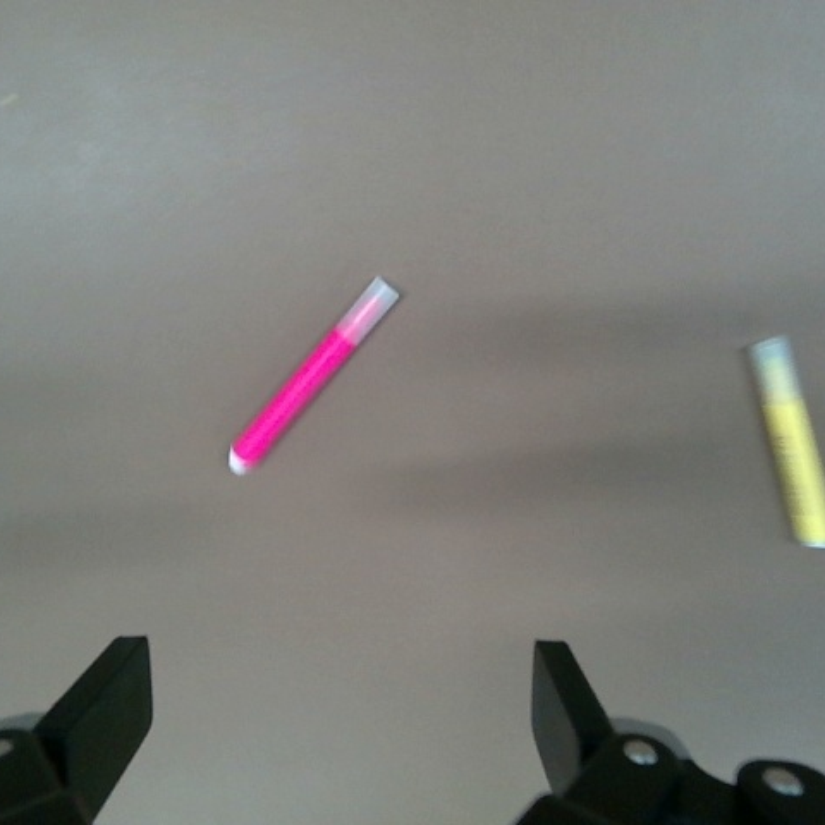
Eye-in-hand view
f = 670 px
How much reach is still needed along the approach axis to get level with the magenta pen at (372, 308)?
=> 0.205 m in the pointing direction.
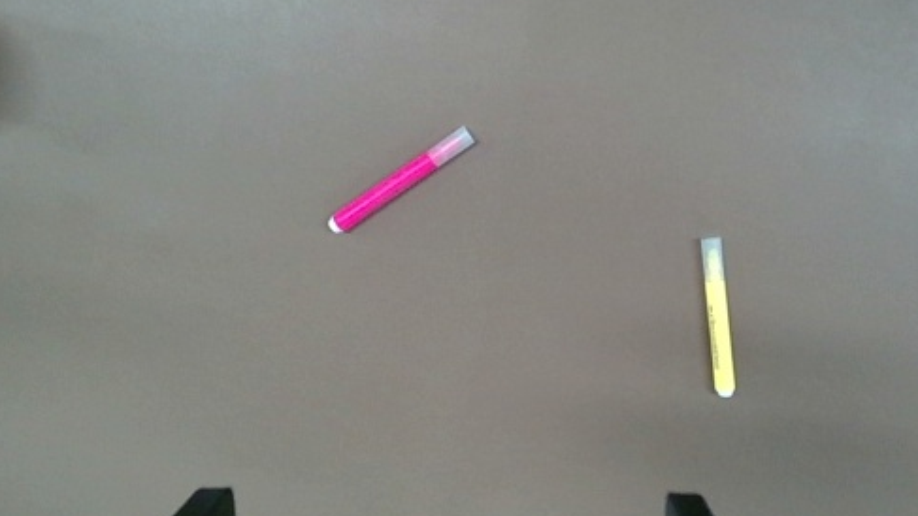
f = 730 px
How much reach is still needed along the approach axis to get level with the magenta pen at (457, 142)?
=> 0.425 m in the pointing direction.
